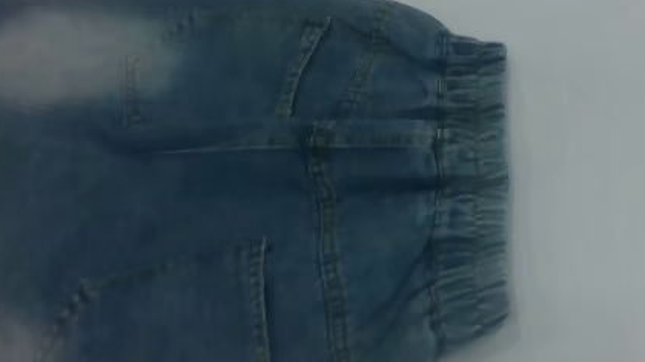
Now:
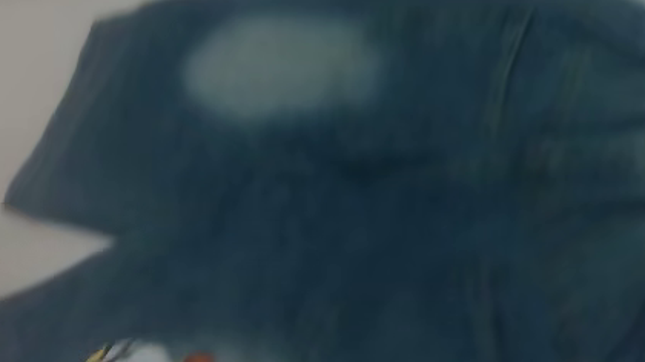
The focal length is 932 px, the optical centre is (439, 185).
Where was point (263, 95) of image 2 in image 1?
[51, 81]
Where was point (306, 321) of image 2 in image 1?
[69, 286]
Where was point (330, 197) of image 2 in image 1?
[111, 173]
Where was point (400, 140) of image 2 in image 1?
[189, 124]
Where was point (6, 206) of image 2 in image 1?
out of view
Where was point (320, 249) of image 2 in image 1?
[93, 219]
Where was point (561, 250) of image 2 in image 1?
[336, 221]
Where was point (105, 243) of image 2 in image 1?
out of view
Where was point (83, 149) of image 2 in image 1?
out of view
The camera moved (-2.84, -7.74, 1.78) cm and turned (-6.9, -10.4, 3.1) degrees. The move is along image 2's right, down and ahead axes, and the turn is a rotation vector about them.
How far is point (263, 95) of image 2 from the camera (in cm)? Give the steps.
Match in image 1: (51, 81)
Lens distortion: small
Without the rotation = (51, 81) rotated by (6.9, 10.4, -3.1) degrees = (225, -10)
Disparity in y = -10 − 95 = -105 px
Pixels from centre = -10 − 185 = -195 px
Depth = (focal length × move down − pixels from centre × move ahead) / disparity = (932 × (-7.74) − (-195) × 1.78) / (-105) = (-7213.68 − (-347.1)) / (-105) = -6866.58 / (-105) = 65.4 cm
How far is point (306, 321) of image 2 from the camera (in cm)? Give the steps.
Match in image 1: (69, 286)
Lens distortion: small
Without the rotation = (69, 286) rotated by (6.9, 10.4, -3.1) degrees = (258, 185)
Disparity in y = 185 − 321 = -136 px
Pixels from centre = 185 − 185 = 0 px
Depth = (focal length × move down − pixels from centre × move ahead) / disparity = (932 × (-7.74) − 0 × 1.78) / (-136) = (-7213.68 − 0) / (-136) = -7213.68 / (-136) = 53.0 cm
